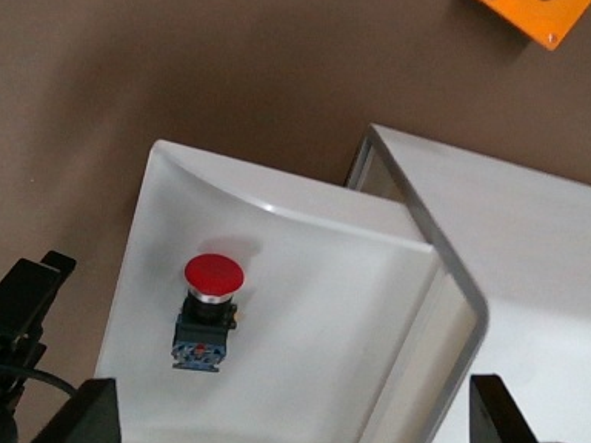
[request] Give the depth of the button seen at (x=208, y=306) relative to the camera. Roughly is fine.
[reply] around 41 cm
[request] how far the drawer floor seen at (x=317, y=306) from pixel (x=173, y=423)
Roughly is fine.
[reply] around 15 cm
[request] Okay, how far behind the drawer floor seen at (x=317, y=306) does pixel (x=305, y=91) sit? Roughly is fine.
[reply] around 7 cm
